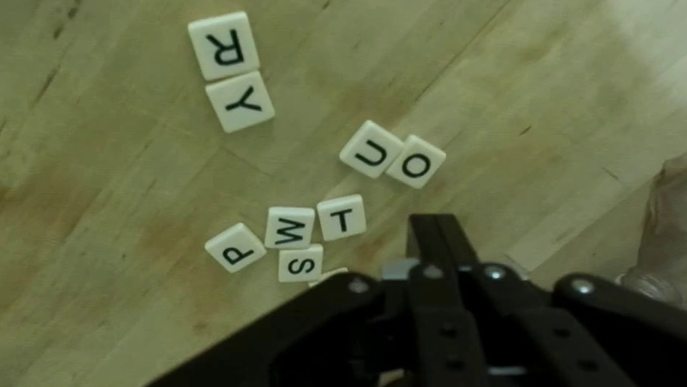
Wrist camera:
<question>Guess how far the wooden table at (45, 347) is from the lens. Report lengths in inches.</question>
<answer>I'd estimate 9.2 inches.</answer>
<question>Work out how far point (246, 68) is from the camera's viewpoint. Report lengths in inches.</question>
<answer>Roughly 6.8 inches.</answer>
<question>Estimate the real-world distance between the wooden table at (45, 347) and point (563, 288). Report lengths in inches.</question>
<answer>That's roughly 8.6 inches.</answer>
<question>I wonder if point (528, 211) is further away from the camera than point (539, 98). Return a boolean.</question>
<answer>true</answer>
<question>Please report the distance between the lens and point (435, 297). Report lengths in inches.</question>
<answer>Close to 4.6 inches.</answer>
<question>In this picture, how far from the camera is point (400, 273) in inches?</question>
<answer>It's roughly 5.6 inches from the lens.</answer>
<question>Estimate the distance that separates point (539, 98) and point (435, 297). Report lengths in inches.</question>
<answer>Roughly 4.8 inches.</answer>
<question>distance from camera to point (563, 288) in inches?</question>
<answer>It's 4.7 inches away.</answer>
